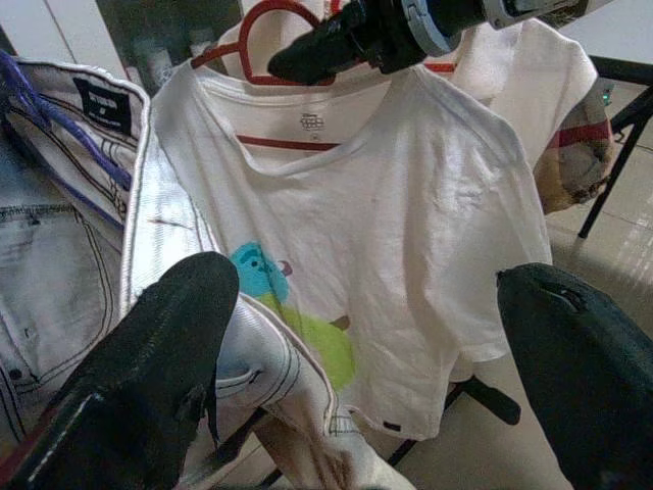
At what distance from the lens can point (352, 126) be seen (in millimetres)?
344

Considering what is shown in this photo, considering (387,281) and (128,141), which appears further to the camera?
(387,281)

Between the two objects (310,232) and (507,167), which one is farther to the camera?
(310,232)

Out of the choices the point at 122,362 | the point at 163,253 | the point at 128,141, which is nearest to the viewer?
the point at 122,362

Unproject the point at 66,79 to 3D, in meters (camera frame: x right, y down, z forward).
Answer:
(-0.132, -0.083, 0.208)

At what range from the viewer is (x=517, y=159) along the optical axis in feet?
0.98

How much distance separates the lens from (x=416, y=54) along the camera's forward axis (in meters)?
0.24

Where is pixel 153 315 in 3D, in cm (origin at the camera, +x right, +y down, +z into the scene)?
(-3.0, 1.2, 7.0)

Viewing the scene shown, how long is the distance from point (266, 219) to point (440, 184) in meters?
0.19

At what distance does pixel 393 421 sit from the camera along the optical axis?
0.53 m

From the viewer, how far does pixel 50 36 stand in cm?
59.3

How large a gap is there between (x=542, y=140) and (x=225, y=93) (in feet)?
0.95

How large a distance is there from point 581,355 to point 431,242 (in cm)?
28.5

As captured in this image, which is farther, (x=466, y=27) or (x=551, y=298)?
(x=466, y=27)

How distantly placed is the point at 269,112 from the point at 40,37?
0.46 metres

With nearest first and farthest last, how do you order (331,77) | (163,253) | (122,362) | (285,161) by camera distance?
(122,362)
(163,253)
(331,77)
(285,161)

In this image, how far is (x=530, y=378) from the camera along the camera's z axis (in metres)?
0.09

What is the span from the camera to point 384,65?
0.25 metres

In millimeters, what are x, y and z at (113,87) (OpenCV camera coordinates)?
(-103, -75, 197)

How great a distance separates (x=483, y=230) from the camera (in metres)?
0.34

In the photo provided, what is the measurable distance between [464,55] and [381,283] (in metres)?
0.22

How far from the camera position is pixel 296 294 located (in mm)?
497

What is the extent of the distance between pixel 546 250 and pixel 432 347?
6.43 inches
